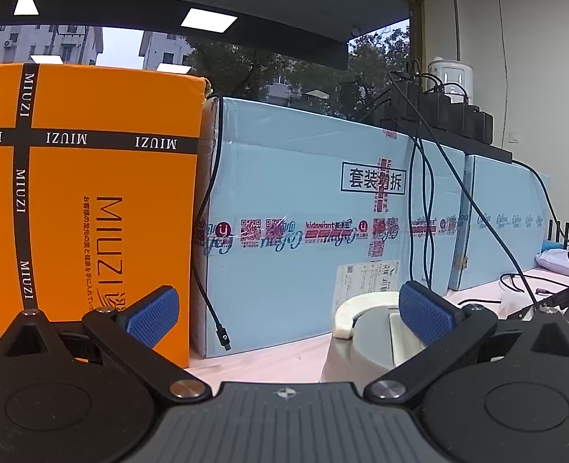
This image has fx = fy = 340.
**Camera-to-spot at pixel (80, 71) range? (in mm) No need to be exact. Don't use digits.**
two hundred twenty-five millimetres

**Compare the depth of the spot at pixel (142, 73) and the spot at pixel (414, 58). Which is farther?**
the spot at pixel (414, 58)

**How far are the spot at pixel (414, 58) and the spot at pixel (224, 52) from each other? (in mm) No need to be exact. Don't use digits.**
two thousand fifty-seven millimetres

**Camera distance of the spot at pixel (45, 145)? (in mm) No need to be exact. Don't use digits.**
two hundred twenty-eight millimetres

